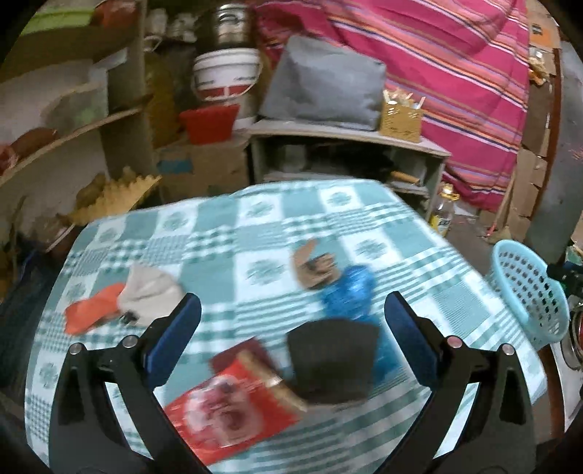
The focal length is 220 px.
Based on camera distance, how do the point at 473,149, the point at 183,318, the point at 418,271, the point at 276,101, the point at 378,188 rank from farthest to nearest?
the point at 473,149 > the point at 276,101 > the point at 378,188 > the point at 418,271 > the point at 183,318

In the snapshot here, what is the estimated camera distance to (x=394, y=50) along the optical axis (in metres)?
0.742

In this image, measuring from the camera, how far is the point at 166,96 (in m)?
0.709

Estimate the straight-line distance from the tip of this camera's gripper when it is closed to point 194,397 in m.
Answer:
0.125

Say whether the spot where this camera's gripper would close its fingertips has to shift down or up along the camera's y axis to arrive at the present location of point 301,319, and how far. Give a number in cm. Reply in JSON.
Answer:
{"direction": "down", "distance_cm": 6.2}

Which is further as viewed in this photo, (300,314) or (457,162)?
(457,162)

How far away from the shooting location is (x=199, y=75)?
2.479 ft

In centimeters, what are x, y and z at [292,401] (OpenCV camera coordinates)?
(0.0, 12.6, 13.3)

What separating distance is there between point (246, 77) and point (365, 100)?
0.503m

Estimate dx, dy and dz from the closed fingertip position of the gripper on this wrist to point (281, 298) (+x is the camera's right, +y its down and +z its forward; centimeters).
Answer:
(-1.1, 4.4, 13.0)

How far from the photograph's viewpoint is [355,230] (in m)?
0.370

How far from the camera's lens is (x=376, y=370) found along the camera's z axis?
17.9 cm

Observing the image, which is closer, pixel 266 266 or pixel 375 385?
pixel 375 385

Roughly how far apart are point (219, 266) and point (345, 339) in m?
0.201

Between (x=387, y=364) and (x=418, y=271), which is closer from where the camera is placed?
(x=387, y=364)

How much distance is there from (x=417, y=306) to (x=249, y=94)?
999 millimetres

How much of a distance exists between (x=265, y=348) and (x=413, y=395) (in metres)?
0.158

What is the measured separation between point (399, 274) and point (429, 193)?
73.5cm

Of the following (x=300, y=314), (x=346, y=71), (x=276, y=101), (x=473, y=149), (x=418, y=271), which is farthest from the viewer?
(x=473, y=149)

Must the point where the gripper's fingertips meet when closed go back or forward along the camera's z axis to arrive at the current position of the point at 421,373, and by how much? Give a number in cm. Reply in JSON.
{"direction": "back", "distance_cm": 6.9}

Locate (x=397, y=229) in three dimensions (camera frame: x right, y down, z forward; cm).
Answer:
(18.8, -0.4, 36.9)

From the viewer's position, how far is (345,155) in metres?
1.006

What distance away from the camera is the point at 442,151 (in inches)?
27.03

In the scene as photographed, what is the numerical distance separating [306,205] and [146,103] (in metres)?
0.647

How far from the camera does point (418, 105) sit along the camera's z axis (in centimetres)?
67.9

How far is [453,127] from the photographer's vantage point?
0.918 metres

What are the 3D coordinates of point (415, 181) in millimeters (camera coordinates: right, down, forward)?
(429, -173, 679)
